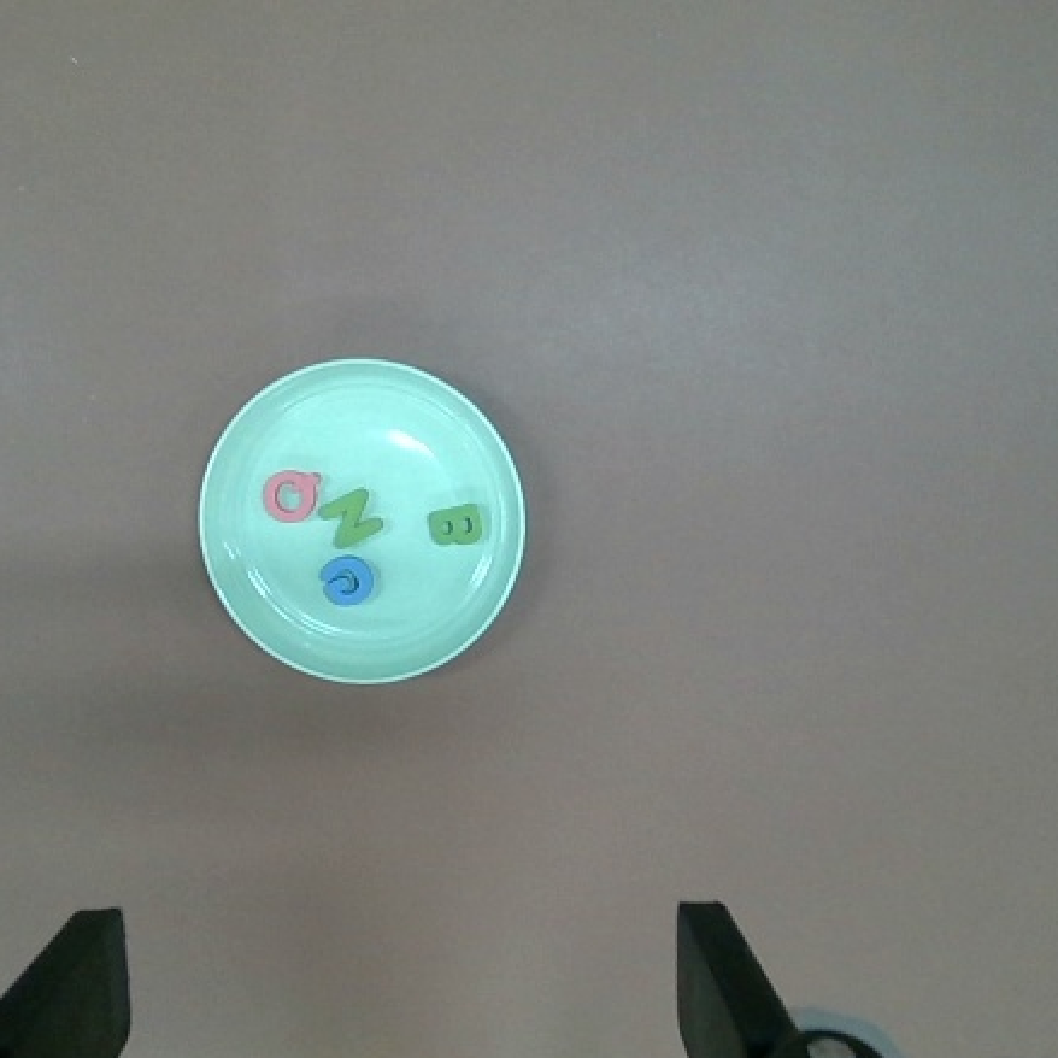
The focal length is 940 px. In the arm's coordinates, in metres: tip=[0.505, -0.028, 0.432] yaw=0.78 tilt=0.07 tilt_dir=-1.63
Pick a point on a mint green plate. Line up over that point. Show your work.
Mint green plate: pixel (365, 524)
Spot straight below the gripper: (472, 569)
Gap right in the image ≈ -0.067 m
Gap up in the image ≈ 0.029 m
Image right, in the arm's axes = (cos(yaw), sin(yaw)) = (cos(0.78), sin(0.78)) = (0.711, 0.703)
Image up, in the arm's axes = (-sin(yaw), cos(yaw)) = (-0.703, 0.711)
Move = gap right × image right + gap up × image up = -0.067 × (0.711, 0.703) + 0.029 × (-0.703, 0.711) = (-0.068, -0.026) m
Target = tip + move = (0.505, -0.028) + (-0.068, -0.026) = (0.437, -0.054) m
Distance to move = √((-0.068)² + (-0.026)²) = 0.073 m
Lined up already (within 0.02 m)? 0.073 ≥ 0.02, so no
